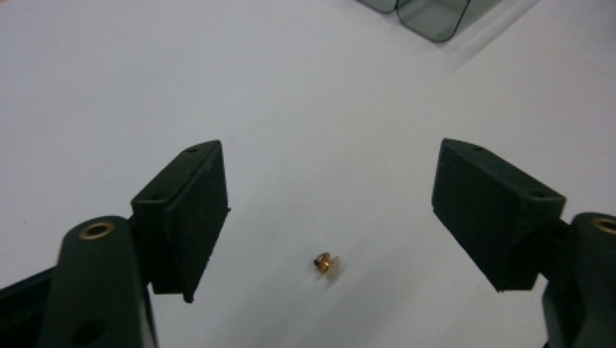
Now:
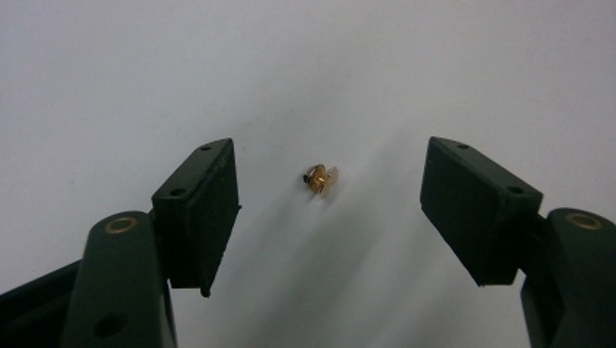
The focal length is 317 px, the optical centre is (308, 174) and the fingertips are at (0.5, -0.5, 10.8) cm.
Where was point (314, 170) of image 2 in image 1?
[322, 256]
